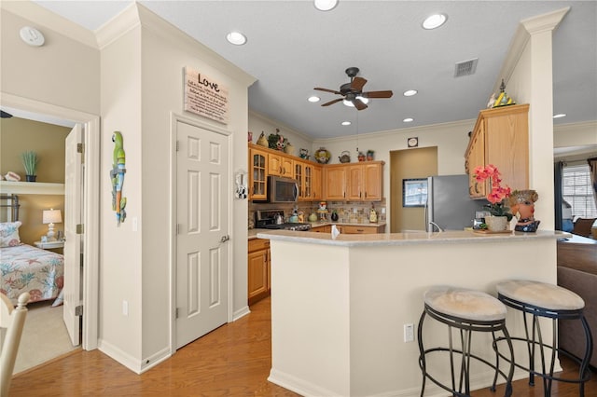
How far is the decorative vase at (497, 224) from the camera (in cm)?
192.0
